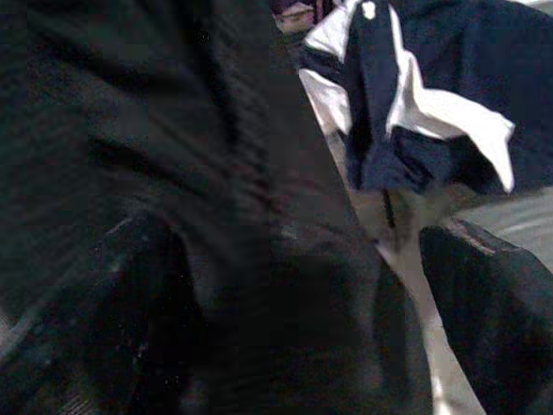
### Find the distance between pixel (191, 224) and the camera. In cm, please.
9.3 cm.

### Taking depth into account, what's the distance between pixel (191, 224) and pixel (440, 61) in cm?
41.5 cm.

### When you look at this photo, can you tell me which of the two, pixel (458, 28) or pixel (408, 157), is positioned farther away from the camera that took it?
Pixel (408, 157).

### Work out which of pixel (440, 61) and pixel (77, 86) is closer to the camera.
Pixel (77, 86).

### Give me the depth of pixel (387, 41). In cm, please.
41.1 cm.

